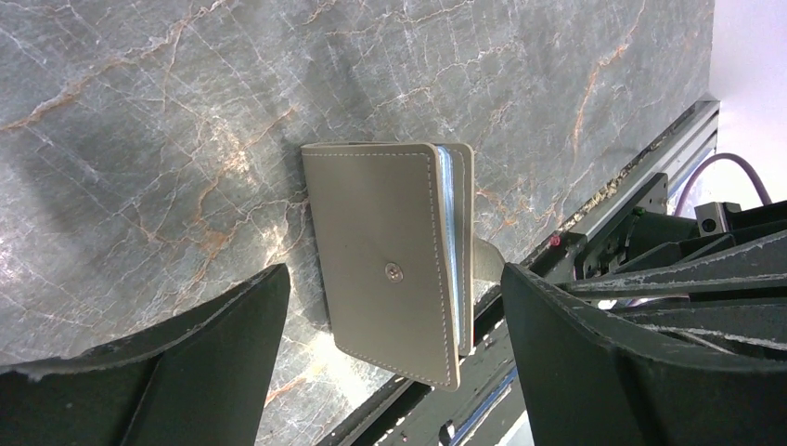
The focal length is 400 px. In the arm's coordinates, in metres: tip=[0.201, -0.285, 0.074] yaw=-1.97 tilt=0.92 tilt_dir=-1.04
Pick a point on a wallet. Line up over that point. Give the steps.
Wallet: at (392, 194)
Spot straight below the gripper: (325, 247)
Gap right in the image ≈ 0.009 m
Gap up in the image ≈ 0.029 m
Image right, in the arm's axes = (cos(yaw), sin(yaw)) = (cos(-1.97), sin(-1.97)) = (-0.389, -0.921)
Image up, in the arm's axes = (-sin(yaw), cos(yaw)) = (0.921, -0.389)
Move = gap right × image right + gap up × image up = 0.009 × (-0.389, -0.921) + 0.029 × (0.921, -0.389) = (0.023, -0.020) m
New position = tip + move = (0.201, -0.285) + (0.023, -0.020) = (0.224, -0.305) m
Length of the move = √(0.023² + (-0.020)²) = 0.030 m
Already lined up (within 0.02 m)? 0.030 ≥ 0.02, so no
